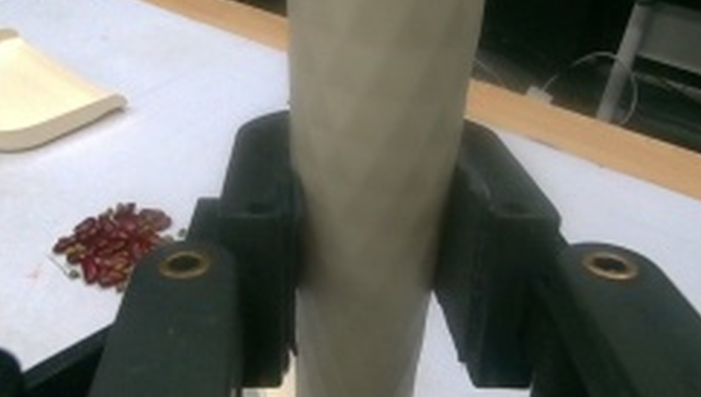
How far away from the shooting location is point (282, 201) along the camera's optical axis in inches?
3.11

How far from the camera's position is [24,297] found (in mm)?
319

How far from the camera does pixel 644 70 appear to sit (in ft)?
5.554

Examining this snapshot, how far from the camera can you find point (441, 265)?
0.306 feet

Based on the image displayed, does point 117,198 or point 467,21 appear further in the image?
point 117,198

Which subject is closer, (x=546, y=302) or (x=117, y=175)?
(x=546, y=302)

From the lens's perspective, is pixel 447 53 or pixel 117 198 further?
pixel 117 198

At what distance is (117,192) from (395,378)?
32.5 cm

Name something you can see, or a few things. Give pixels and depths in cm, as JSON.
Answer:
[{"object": "dustpan", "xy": [7, 91], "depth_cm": 47.6}]

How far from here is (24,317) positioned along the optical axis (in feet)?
1.016

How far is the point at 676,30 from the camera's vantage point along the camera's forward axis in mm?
1543

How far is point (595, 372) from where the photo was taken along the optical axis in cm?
6.3

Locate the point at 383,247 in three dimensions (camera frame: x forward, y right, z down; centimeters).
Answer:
(8.7, 0.4, 0.7)

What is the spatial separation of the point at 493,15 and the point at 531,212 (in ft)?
6.531

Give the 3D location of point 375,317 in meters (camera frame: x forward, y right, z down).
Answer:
(0.095, 0.003, 0.017)

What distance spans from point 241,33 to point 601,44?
1.361m

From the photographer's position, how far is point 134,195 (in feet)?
1.280

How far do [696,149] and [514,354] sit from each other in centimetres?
193.2
